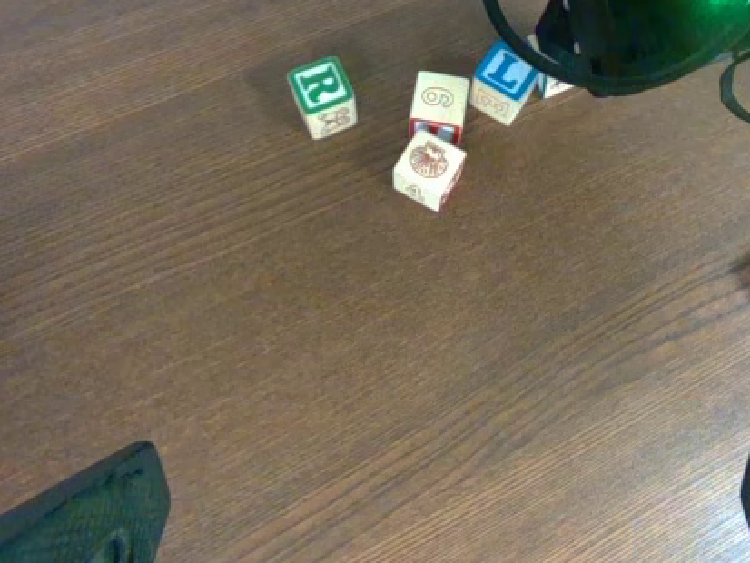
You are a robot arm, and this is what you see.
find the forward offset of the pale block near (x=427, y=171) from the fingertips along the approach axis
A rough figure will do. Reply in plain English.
About 24 cm, forward only.
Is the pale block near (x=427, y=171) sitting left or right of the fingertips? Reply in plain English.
Left, as far as I can tell.
